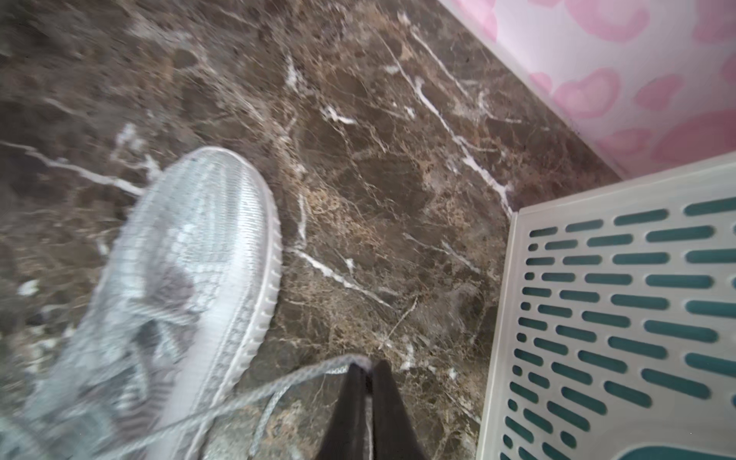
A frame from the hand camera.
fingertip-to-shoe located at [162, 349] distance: 11 centimeters.
